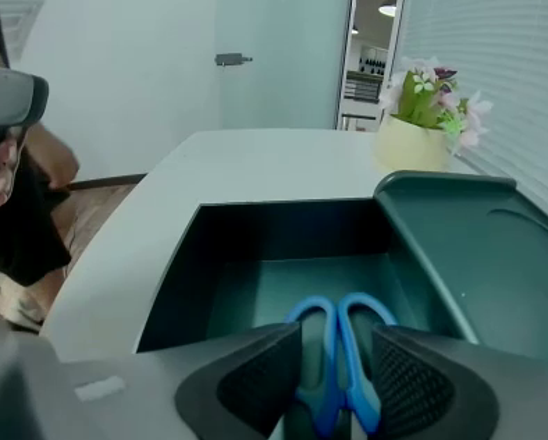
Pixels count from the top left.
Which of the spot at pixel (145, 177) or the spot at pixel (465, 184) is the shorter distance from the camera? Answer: The spot at pixel (465, 184)
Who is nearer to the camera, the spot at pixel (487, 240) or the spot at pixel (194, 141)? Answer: The spot at pixel (487, 240)
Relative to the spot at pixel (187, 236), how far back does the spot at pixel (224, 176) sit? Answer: 7.4 in
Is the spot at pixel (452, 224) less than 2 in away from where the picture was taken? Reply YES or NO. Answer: NO
